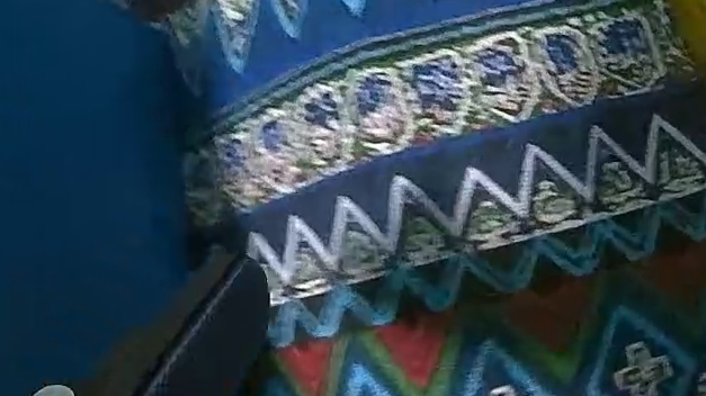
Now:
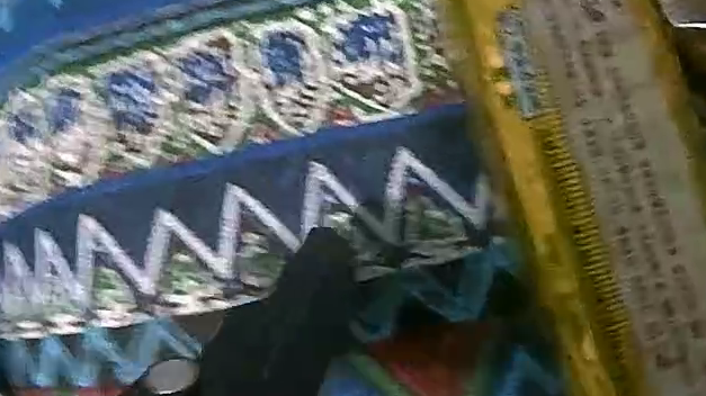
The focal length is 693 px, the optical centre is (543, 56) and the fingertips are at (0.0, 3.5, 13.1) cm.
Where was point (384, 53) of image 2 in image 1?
[636, 47]
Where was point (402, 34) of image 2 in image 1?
[647, 34]
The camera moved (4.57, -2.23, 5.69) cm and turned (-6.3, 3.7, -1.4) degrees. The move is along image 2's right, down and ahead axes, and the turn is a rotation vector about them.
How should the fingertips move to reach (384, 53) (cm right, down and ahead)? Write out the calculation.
In image 1: (636, 47)
Lens distortion: small
With the camera's turn undone = (636, 47) rotated by (6.3, -3.7, 1.4) degrees = (592, -28)
Parallax in x = 592 - 384 = 208 px
Pixels from centre = 592 - 543 = 49 px
Depth = (focal length * move right - pixels from centre * move ahead) / parallax = (693 * 4.57 - 49 * 5.69) / 208 = (3167.01 - 278.81) / 208 = 2888.2 / 208 = 13.9 cm
Right of the camera = (x - centre x) * depth / focal length = (384 - 543) * 13.9 / 693 = -3.2 cm
Down from the camera = (y - centre y) * depth / focal length = (53 - 56) * 13.9 / 693 = -0.1 cm
Offset = (right, down, depth) - fingertips = (-3.2, -0.1, 13.9) - (0.0, 3.5, 13.1) = (-3.2, -3.6, 0.8) cm
Would the fingertips close on that exact spot? no
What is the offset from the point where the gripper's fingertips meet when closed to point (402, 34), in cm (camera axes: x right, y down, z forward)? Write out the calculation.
In image 1: (647, 34)
Lens distortion: small
With the camera's turn undone = (647, 34) rotated by (6.3, -3.7, 1.4) degrees = (604, -40)
Parallax in x = 604 - 402 = 202 px
Pixels from centre = 604 - 543 = 61 px
Depth = (focal length * move right - pixels from centre * move ahead) / parallax = (693 * 4.57 - 61 * 5.69) / 202 = (3167.01 - 347.09) / 202 = 2819.92 / 202 = 14.0 cm
Right of the camera = (x - centre x) * depth / focal length = (402 - 543) * 14.0 / 693 = -2.8 cm
Down from the camera = (y - centre y) * depth / focal length = (34 - 56) * 14.0 / 693 = -0.4 cm
Offset = (right, down, depth) - fingertips = (-2.8, -0.4, 14.0) - (0.0, 3.5, 13.1) = (-2.8, -3.9, 0.9) cm
Would the fingertips close on that exact spot? no
